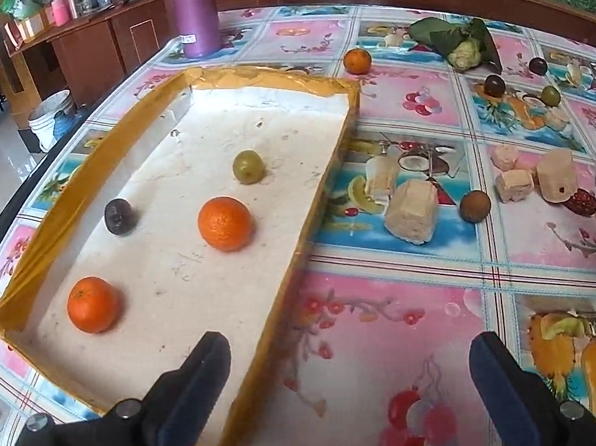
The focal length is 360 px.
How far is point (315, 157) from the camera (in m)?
0.277
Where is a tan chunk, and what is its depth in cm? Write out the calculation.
Pixel: (410, 221)
Opposite edges: (403, 240), (424, 180)
Apparent size = sqrt((424 - 403)^2 + (240 - 180)^2) = 64 px
Actual size ≈ 4.1 cm
Distance = focal length * actual size / apparent size = 360 * 4.1 / 64 = 23.1 cm
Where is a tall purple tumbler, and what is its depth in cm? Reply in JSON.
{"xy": [188, 23], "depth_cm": 40.0}
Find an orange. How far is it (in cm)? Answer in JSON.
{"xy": [224, 221], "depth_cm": 20.2}
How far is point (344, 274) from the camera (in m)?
0.215
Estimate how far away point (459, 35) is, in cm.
37.2
